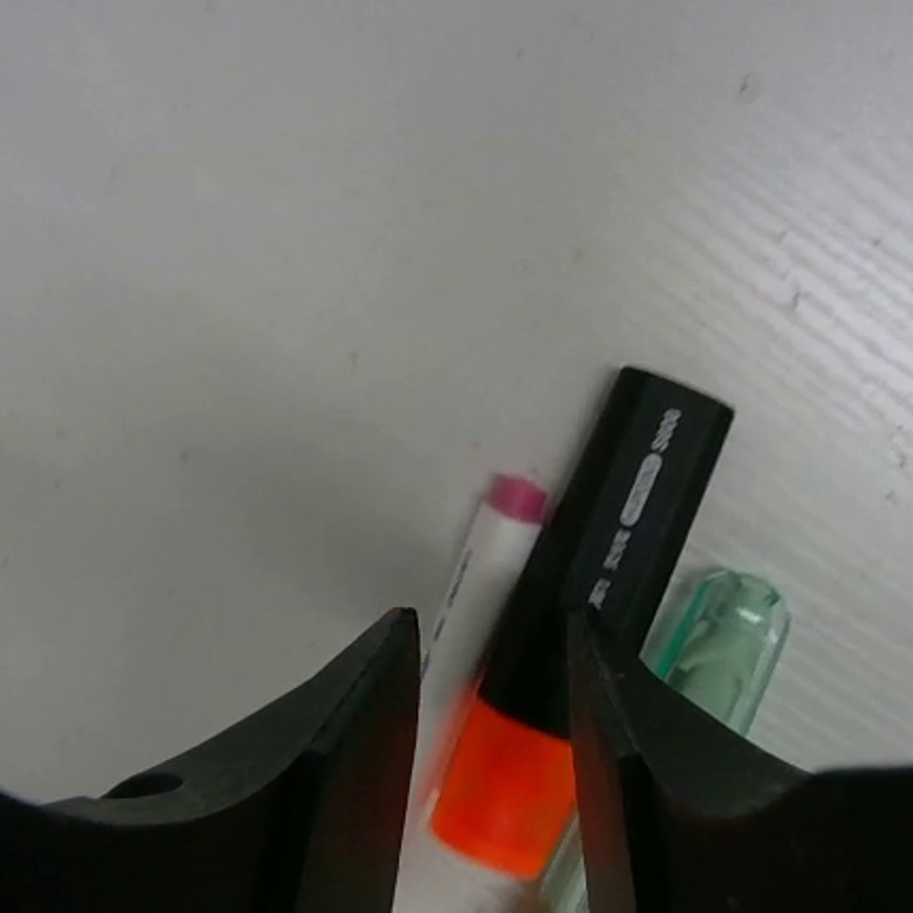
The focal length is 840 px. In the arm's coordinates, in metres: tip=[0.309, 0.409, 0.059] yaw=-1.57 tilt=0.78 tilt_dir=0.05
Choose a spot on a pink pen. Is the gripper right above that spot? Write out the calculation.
Pink pen: pixel (487, 531)
Going straight down, the gripper lands at: (501, 600)
Error right in the picture ≈ -0.003 m
Error up in the picture ≈ 0.014 m
Picture right, in the arm's axes = (cos(yaw), sin(yaw)) = (cos(-1.57), sin(-1.57)) = (0.001, -1.000)
Picture up, in the arm's axes = (-sin(yaw), cos(yaw)) = (1.000, 0.001)
Move = error right × picture right + error up × picture up = -0.003 × (0.001, -1.000) + 0.014 × (1.000, 0.001) = (0.014, 0.003) m
New position = tip + move = (0.309, 0.409) + (0.014, 0.003) = (0.323, 0.412) m
Length of the move = √(0.014² + 0.003²) = 0.014 m
Lined up (within 0.02 m)? 0.014 < 0.02, so yes
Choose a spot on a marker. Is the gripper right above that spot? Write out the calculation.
Marker: pixel (614, 510)
Going straight down, the gripper lands at: (501, 600)
Error right in the picture ≈ 0.023 m
Error up in the picture ≈ 0.019 m
Picture right, in the arm's axes = (cos(yaw), sin(yaw)) = (cos(-1.57), sin(-1.57)) = (0.001, -1.000)
Picture up, in the arm's axes = (-sin(yaw), cos(yaw)) = (1.000, 0.001)
Move = error right × picture right + error up × picture up = 0.023 × (0.001, -1.000) + 0.019 × (1.000, 0.001) = (0.019, -0.023) m
New position = tip + move = (0.309, 0.409) + (0.019, -0.023) = (0.328, 0.386) m
Length of the move = √(0.019² + (-0.023)²) = 0.030 m
Lined up (within 0.02 m)? 0.030 ≥ 0.02, so no
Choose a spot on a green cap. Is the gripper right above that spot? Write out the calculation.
Green cap: pixel (720, 638)
Going straight down, the gripper lands at: (501, 600)
Error right in the picture ≈ 0.044 m
Error up in the picture ≈ -0.007 m
Picture right, in the arm's axes = (cos(yaw), sin(yaw)) = (cos(-1.57), sin(-1.57)) = (0.001, -1.000)
Picture up, in the arm's axes = (-sin(yaw), cos(yaw)) = (1.000, 0.001)
Move = error right × picture right + error up × picture up = 0.044 × (0.001, -1.000) + (-0.007) × (1.000, 0.001) = (-0.007, -0.044) m
New position = tip + move = (0.309, 0.409) + (-0.007, -0.044) = (0.302, 0.365) m
Length of the move = √((-0.007)² + (-0.044)²) = 0.045 m
Lined up (within 0.02 m)? 0.045 ≥ 0.02, so no
